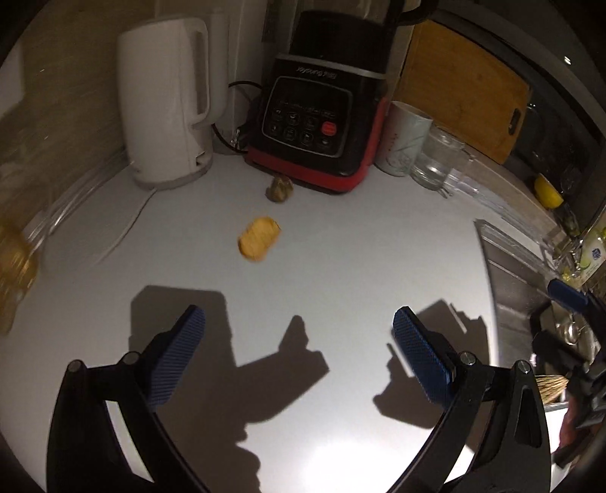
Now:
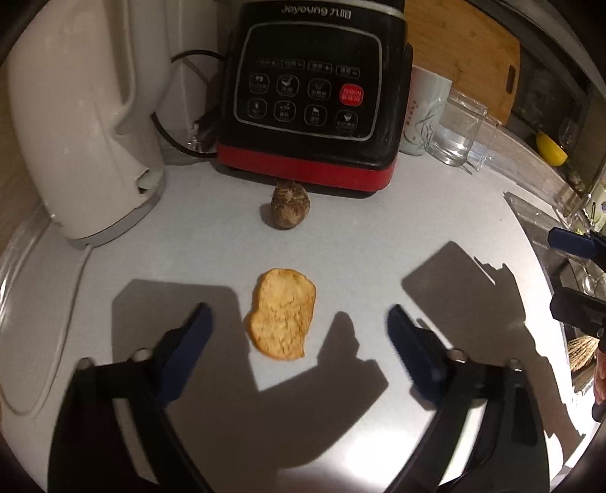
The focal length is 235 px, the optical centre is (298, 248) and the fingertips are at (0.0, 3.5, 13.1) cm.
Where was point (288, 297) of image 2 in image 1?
[265, 231]
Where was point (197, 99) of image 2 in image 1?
[241, 113]
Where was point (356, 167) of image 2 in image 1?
[328, 173]
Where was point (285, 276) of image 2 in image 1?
[266, 222]
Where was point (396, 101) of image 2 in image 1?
[358, 135]
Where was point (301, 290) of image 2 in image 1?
[272, 230]
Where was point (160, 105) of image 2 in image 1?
[220, 119]
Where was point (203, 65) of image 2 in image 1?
[249, 90]
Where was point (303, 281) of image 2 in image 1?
[275, 225]
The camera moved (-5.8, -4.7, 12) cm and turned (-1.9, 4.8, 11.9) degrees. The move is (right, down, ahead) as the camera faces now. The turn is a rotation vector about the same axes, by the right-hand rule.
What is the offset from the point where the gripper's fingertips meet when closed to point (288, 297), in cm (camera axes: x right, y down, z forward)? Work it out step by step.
In image 1: (265, 231)
Lens distortion: small
With the camera's turn undone = (265, 231) rotated by (1.9, -4.8, -11.9) degrees = (241, 232)
Shift in y = 232 - 297 = -65 px
Pixels from centre = 232 - 248 = -16 px
Depth = (focal length * move down - pixels from centre * move ahead) / shift = (235 * (-4.7) - (-16) * 12) / (-65) = (-1104.5 - (-192)) / (-65) = -912.5 / (-65) = 14.0 cm
Right of the camera = (x - centre x) * depth / focal length = (288 - 298) * 14.0 / 235 = -0.6 cm
Down from the camera = (y - centre y) * depth / focal length = (297 - 248) * 14.0 / 235 = 2.9 cm
From the fingertips = (right, down, depth) - fingertips = (-0.6, 2.9, 14.0) - (0.0, 3.5, 13.1) = (-0.6, -0.6, 0.9) cm
Between the fingers? maybe
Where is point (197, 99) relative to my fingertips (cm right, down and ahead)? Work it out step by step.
In image 1: (241, 113)
Lens distortion: too large to triangulate
Depth: about 21.5 cm
Right of the camera: about -11.8 cm
Down from the camera: about -17.3 cm
From the fingertips = (right, down, depth) - fingertips = (-11.8, -17.3, 21.5) - (0.0, 3.5, 13.1) = (-11.8, -20.8, 8.4) cm
Between the fingers? no
